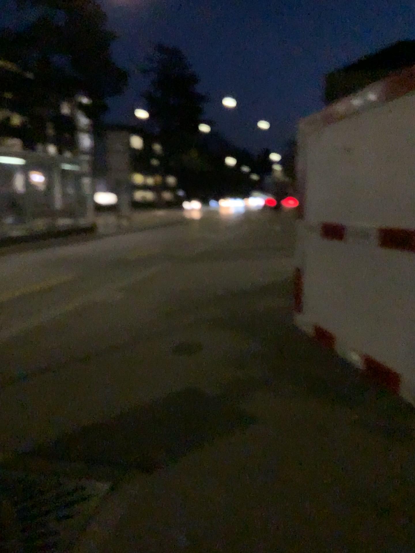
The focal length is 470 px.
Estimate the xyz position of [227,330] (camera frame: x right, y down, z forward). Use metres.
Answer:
(0.21, 0.63, 4.89)

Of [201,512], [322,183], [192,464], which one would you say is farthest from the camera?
[322,183]

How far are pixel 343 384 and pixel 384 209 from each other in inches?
50.7

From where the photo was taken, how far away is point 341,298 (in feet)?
13.3

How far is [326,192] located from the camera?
4250 mm

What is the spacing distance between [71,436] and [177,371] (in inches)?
45.2

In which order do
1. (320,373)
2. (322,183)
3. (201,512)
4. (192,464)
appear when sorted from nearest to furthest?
(201,512) → (192,464) → (320,373) → (322,183)

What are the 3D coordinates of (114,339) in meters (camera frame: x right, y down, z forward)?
(-0.89, 0.67, 4.57)

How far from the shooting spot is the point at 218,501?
83.3 inches

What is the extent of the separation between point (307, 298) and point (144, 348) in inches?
68.3

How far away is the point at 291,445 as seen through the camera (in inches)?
101

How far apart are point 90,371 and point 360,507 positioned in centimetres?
233

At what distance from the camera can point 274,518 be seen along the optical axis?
1991mm

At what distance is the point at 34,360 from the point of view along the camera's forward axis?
402 cm

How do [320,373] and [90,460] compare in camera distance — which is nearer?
[90,460]

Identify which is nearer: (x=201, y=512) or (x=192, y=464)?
(x=201, y=512)

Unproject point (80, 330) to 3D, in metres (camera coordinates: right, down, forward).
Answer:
(-1.32, 0.63, 4.90)

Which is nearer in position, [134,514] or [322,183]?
[134,514]

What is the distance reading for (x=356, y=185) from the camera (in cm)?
370

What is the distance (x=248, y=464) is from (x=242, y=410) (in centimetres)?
64

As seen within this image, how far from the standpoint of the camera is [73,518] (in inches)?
80.1

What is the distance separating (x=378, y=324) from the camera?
3443 mm

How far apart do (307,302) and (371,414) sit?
201 cm
